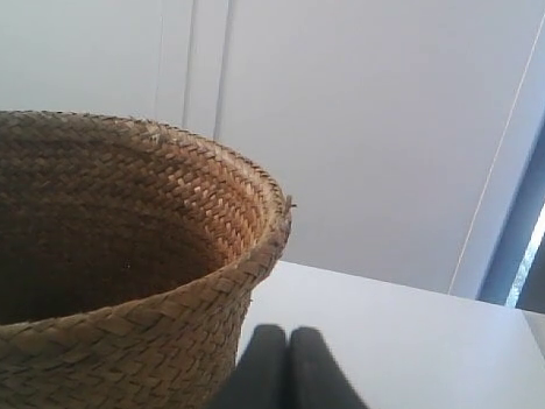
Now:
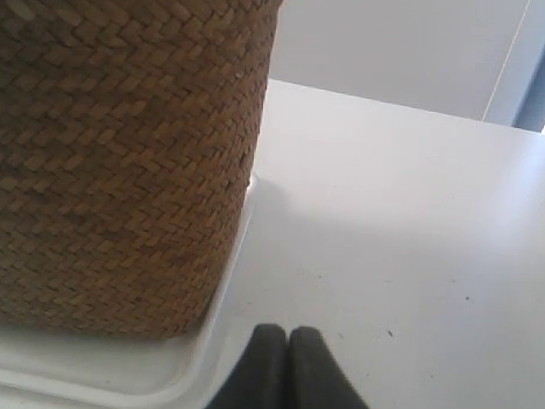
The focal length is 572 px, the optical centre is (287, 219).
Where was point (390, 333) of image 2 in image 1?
out of view
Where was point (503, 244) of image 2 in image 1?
out of view
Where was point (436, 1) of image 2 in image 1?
[408, 170]
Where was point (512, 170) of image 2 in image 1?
[483, 358]
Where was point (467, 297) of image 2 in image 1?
out of view
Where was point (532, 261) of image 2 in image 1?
out of view
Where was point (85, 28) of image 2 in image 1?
out of view
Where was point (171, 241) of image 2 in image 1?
out of view
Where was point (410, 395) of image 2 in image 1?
out of view
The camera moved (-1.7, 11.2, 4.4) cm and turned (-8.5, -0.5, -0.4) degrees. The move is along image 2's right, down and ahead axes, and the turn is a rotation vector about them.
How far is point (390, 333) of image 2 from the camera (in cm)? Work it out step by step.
Match in image 1: out of view, so can't triangulate
Estimated depth ≈ 37.5 cm
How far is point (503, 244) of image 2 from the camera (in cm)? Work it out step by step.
Match in image 1: out of view, so can't triangulate
Estimated depth ≈ 48.9 cm
